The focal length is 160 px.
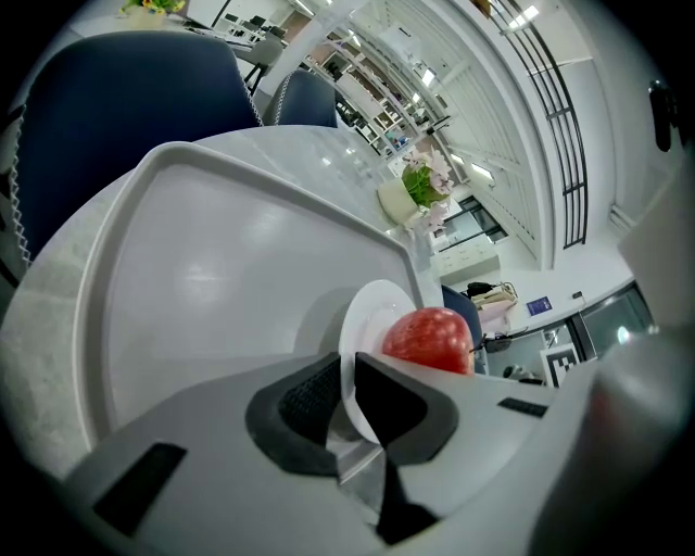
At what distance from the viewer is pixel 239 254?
0.358 feet

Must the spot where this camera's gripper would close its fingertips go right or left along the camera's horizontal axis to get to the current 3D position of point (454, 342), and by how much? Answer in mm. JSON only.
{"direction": "right", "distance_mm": 75}

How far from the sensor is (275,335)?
11.0 cm

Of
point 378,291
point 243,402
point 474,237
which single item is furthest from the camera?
point 474,237

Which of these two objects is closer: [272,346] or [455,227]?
[272,346]

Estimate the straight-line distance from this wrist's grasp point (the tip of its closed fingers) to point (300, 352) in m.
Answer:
0.05

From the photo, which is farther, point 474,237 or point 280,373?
point 474,237

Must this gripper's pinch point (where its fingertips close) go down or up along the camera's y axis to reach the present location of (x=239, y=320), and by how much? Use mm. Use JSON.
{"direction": "up", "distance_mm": 23}

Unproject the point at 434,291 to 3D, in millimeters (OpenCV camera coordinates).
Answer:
(294, 54, 507)

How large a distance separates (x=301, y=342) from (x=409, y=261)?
0.27m

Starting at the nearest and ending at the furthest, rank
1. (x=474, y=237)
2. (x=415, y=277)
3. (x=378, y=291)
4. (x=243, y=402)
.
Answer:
(x=243, y=402)
(x=378, y=291)
(x=415, y=277)
(x=474, y=237)

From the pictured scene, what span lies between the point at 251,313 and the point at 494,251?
429.7cm

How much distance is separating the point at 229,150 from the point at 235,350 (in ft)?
0.67

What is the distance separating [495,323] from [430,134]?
3.18 meters

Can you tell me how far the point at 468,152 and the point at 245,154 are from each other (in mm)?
5832

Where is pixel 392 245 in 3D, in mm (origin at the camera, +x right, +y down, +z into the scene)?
(86, -56, 298)

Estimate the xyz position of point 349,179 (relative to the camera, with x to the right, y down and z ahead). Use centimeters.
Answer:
(0.5, -21.0, 32.7)

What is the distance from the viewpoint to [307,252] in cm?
15.8

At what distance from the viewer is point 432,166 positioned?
0.31 meters

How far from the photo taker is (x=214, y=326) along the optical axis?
0.08m

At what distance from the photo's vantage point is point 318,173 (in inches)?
9.85

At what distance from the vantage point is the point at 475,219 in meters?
4.05

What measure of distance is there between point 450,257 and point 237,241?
4487 millimetres

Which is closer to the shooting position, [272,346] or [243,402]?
[243,402]

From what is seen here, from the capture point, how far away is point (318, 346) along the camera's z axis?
131 mm

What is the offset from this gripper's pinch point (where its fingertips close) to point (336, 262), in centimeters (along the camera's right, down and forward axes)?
(-2.0, -6.9, 7.4)

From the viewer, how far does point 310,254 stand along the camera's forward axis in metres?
0.16
